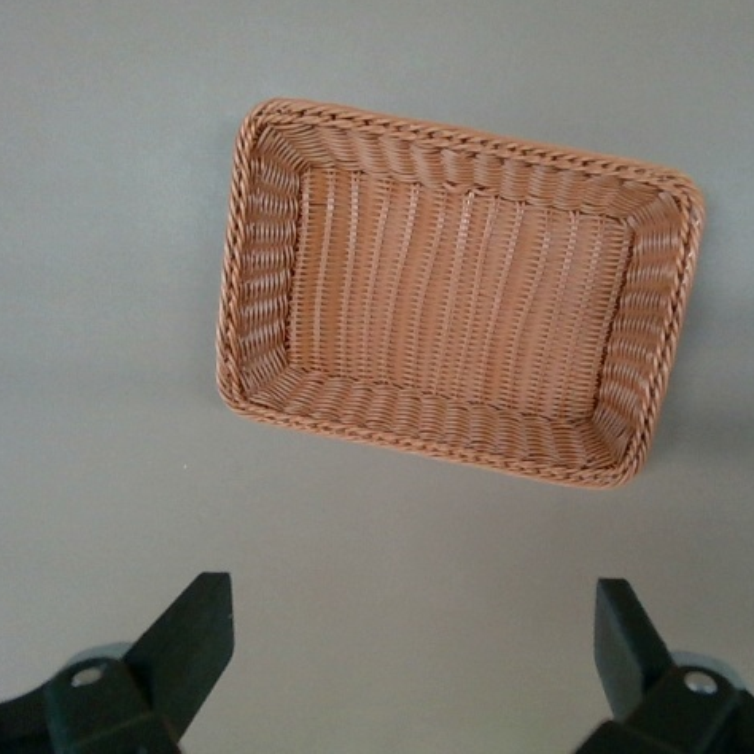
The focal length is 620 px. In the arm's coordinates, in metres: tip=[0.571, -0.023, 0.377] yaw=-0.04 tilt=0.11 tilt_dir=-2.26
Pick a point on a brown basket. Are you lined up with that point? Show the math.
Brown basket: at (256, 261)
Where the gripper would land: (471, 373)
Error right in the picture ≈ -0.167 m
Error up in the picture ≈ 0.098 m
Picture right, in the arm's axes = (cos(yaw), sin(yaw)) = (cos(-0.04), sin(-0.04)) = (0.999, -0.040)
Picture up, in the arm's axes = (-sin(yaw), cos(yaw)) = (0.040, 0.999)
Move = error right × picture right + error up × picture up = -0.167 × (0.999, -0.040) + 0.098 × (0.040, 0.999) = (-0.163, 0.105) m
New position = tip + move = (0.571, -0.023) + (-0.163, 0.105) = (0.408, 0.082) m
Distance to move = √((-0.163)² + 0.105²) = 0.194 m
Lined up (within 0.02 m)? 0.194 ≥ 0.02, so no
